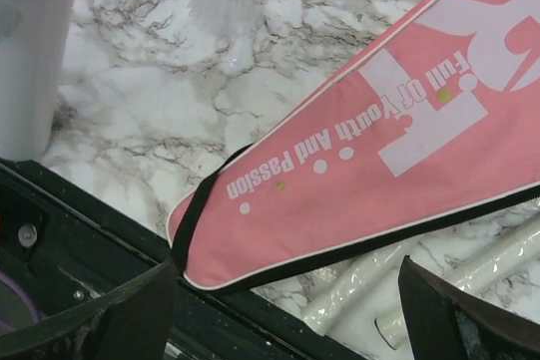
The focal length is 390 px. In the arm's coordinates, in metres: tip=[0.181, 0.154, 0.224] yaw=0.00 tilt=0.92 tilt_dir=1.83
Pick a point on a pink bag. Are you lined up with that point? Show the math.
Pink bag: at (443, 134)
Going straight down, the gripper lands at: (363, 242)
Error right in the image ≈ 0.062 m
Error up in the image ≈ 0.083 m
Image right, in the arm's axes = (cos(yaw), sin(yaw)) = (cos(0.00), sin(0.00)) = (1.000, 0.000)
Image up, in the arm's axes = (-sin(yaw), cos(yaw)) = (0.000, 1.000)
Move = error right × image right + error up × image up = 0.062 × (1.000, 0.000) + 0.083 × (0.000, 1.000) = (0.062, 0.083) m
Goal = tip + move = (0.181, 0.154) + (0.062, 0.083) = (0.243, 0.237) m
Distance to move = √(0.062² + 0.083²) = 0.104 m
Lined up (within 0.02 m)? 0.104 ≥ 0.02, so no
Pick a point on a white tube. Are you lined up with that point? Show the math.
White tube: at (367, 269)
Going straight down, the gripper lands at: (363, 242)
Error right in the image ≈ 0.001 m
Error up in the image ≈ -0.024 m
Image right, in the arm's axes = (cos(yaw), sin(yaw)) = (cos(0.00), sin(0.00)) = (1.000, 0.000)
Image up, in the arm's axes = (-sin(yaw), cos(yaw)) = (0.000, 1.000)
Move = error right × image right + error up × image up = 0.001 × (1.000, 0.000) + (-0.024) × (0.000, 1.000) = (0.001, -0.024) m
Goal = tip + move = (0.181, 0.154) + (0.001, -0.024) = (0.182, 0.130) m
Distance to move = √(0.001² + (-0.024)²) = 0.024 m
Lined up (within 0.02 m)? 0.024 ≥ 0.02, so no
